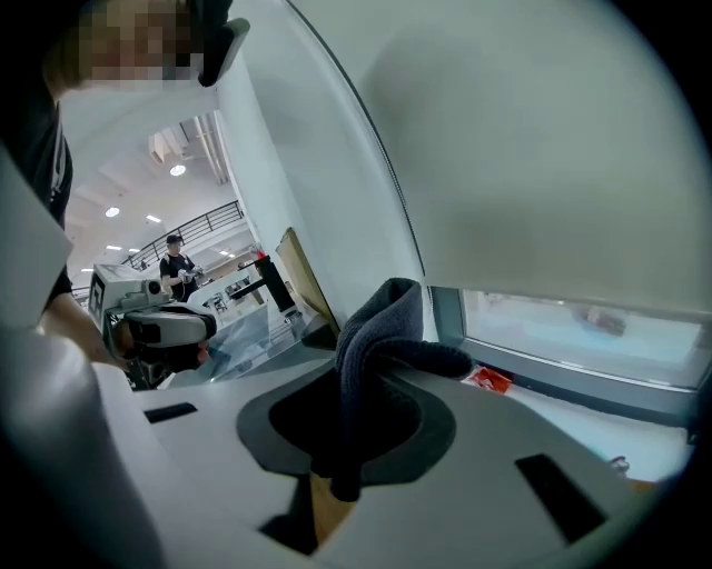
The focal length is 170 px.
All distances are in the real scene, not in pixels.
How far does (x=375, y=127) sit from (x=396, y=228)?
239 millimetres

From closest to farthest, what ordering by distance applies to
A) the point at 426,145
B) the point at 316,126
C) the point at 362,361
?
the point at 362,361 < the point at 426,145 < the point at 316,126

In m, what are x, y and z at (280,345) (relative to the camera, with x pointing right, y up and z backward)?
(-0.142, -0.125, -0.290)

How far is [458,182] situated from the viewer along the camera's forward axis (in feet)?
0.749

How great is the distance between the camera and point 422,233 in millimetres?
346

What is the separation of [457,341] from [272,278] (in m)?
0.653

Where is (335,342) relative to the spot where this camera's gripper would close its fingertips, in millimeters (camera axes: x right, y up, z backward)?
(-32, -72, -206)

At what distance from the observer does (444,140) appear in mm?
207

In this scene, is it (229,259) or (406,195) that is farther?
(229,259)

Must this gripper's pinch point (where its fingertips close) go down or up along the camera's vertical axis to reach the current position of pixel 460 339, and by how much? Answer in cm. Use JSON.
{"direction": "down", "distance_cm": 16.5}

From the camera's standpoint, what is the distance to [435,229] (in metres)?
0.311

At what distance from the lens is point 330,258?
30.3 cm

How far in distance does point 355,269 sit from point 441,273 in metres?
0.193

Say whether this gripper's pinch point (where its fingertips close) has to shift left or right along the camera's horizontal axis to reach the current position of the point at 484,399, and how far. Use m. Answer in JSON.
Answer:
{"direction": "right", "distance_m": 0.059}

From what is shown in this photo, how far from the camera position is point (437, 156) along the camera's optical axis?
0.232m

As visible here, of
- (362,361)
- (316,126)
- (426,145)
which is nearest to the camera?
(362,361)

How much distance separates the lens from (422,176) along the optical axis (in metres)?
0.276

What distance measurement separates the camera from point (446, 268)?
33.0 centimetres

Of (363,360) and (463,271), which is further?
(463,271)

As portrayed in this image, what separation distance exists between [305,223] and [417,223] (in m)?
0.234

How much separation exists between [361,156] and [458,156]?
8.19 inches

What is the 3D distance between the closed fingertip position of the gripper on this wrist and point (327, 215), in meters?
0.259

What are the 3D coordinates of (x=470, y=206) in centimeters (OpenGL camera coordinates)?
(19.0, 12.2, -23.2)

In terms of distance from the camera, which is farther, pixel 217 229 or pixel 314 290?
pixel 217 229

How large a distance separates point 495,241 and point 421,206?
6.25 inches

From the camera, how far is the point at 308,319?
0.356 m

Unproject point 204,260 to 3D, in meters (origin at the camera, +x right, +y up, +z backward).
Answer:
(-5.873, 0.726, -5.149)
